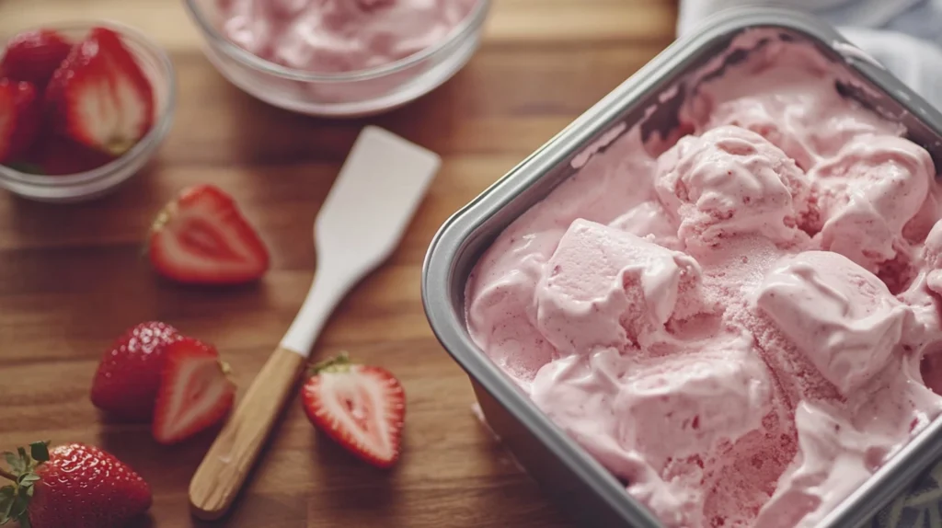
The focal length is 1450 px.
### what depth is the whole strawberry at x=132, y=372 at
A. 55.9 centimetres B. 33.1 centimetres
A

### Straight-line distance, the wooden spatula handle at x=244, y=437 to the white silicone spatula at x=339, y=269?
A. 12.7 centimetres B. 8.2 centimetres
B

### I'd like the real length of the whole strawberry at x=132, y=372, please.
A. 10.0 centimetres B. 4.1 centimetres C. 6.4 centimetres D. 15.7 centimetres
B

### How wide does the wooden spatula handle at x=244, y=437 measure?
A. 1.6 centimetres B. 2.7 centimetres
A

